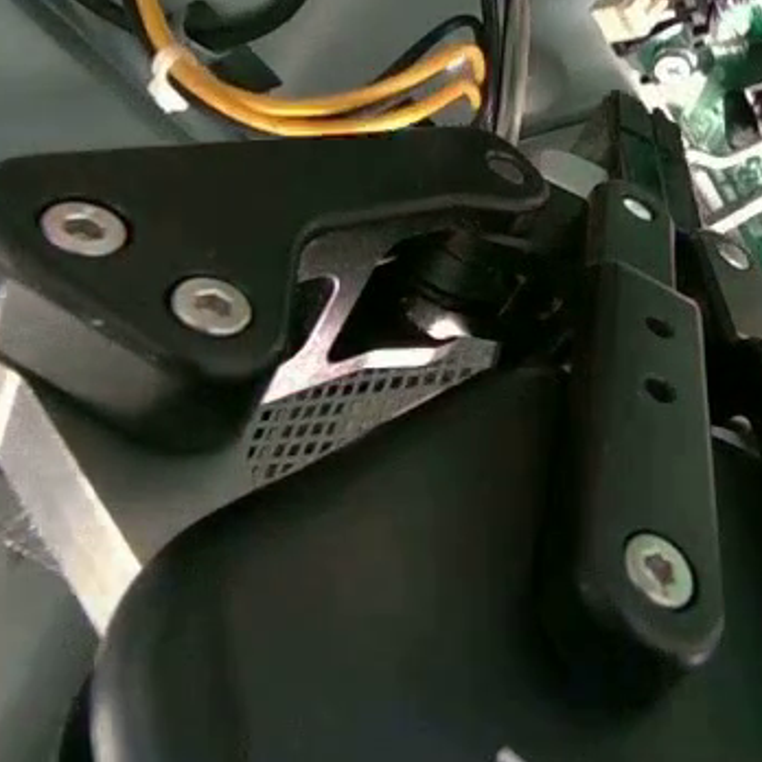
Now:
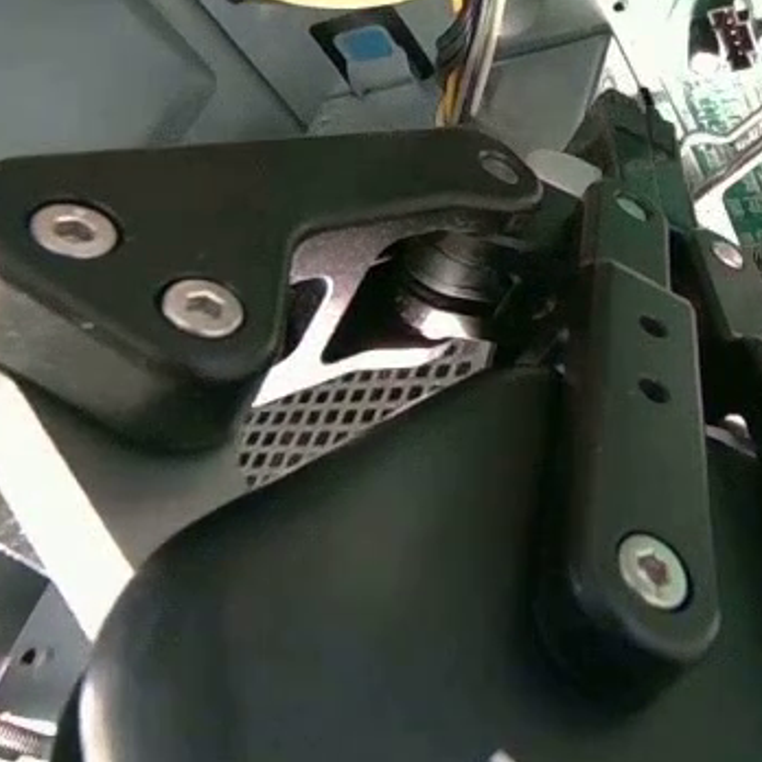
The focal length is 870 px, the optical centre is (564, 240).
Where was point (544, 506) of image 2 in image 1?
on the gripper
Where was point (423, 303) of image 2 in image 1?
moved
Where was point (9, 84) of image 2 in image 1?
hidden
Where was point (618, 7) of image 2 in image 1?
[645, 80]
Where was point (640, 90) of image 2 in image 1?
hidden
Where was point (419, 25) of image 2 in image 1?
hidden
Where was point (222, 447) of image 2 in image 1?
on the gripper
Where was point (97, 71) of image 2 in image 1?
hidden
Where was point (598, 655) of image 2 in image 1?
on the gripper
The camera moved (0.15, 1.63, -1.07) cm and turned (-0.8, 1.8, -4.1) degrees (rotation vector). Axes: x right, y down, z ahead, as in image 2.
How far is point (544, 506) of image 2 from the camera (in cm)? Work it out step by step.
Same point in image 1: it moves with the camera, so can't triangulate
Estimated depth ~ 7.3 cm
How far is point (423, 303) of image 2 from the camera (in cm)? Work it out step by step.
Same point in image 1: it moved, so can't triangulate
Estimated depth ~ 11.3 cm
